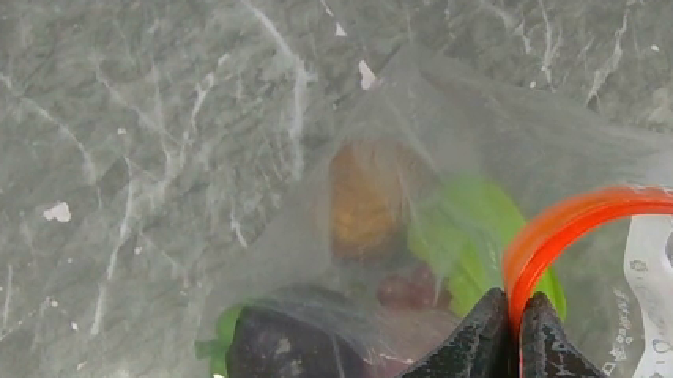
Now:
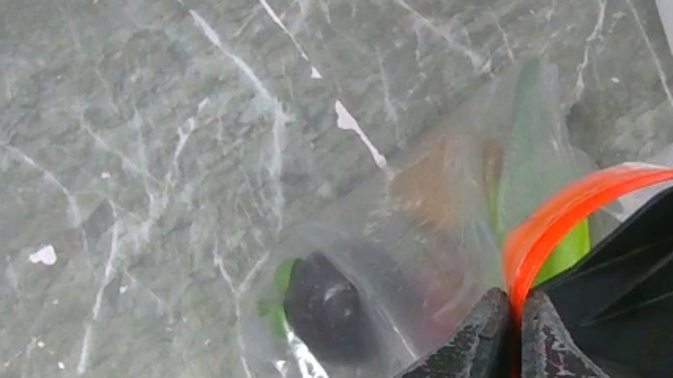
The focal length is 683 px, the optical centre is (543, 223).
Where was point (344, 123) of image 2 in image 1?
[368, 84]
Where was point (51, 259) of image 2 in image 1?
[65, 216]
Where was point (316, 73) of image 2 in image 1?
[340, 30]
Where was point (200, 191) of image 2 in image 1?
[218, 151]
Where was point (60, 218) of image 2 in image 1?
[75, 174]
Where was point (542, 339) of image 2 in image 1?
on the gripper
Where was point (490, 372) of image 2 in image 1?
on the gripper
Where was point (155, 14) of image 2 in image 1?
out of view
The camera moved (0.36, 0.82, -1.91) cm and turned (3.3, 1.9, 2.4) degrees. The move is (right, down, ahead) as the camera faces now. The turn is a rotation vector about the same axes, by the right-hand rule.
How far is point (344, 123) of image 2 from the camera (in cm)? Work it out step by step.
Match in image 1: (368, 84)
Lens distortion: small
Corrected for the turn = (368, 84) rotated by (-3.3, -1.9, -2.4) degrees = (341, 131)
Parallax in y = 131 − 123 = 8 px, too small to triangulate
Estimated depth ≈ 41.8 cm
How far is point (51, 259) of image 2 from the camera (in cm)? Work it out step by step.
Match in image 1: (65, 216)
Lens distortion: too large to triangulate
Estimated depth ≈ 36.3 cm
